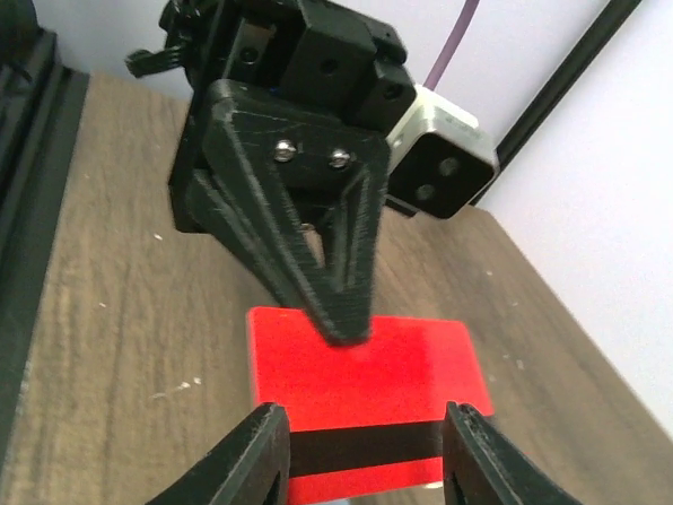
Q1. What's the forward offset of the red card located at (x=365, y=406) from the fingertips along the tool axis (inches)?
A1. 1.1 in.

